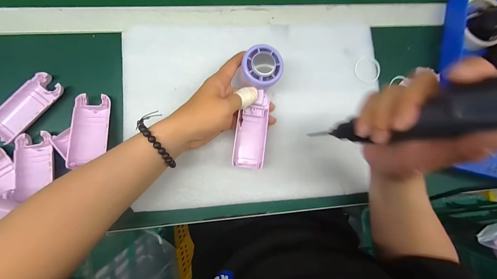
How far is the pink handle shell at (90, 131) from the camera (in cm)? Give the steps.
Edges: (84, 93), (73, 169)
Real size ≈ 10.5 cm
Size in the image = √((84 - 73)² + (169 - 93)²) = 77 px
Focal length ≈ 220 px
Distance = focal length × real size / size in the image = 220 × 10.5 / 77 = 30.0 cm
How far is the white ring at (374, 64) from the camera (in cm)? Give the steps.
Edges: (368, 56), (368, 83)
Real size ≈ 4.3 cm
Size in the image = 83 - 56 = 27 px
Distance = focal length × real size / size in the image = 220 × 4.3 / 27 = 35.0 cm
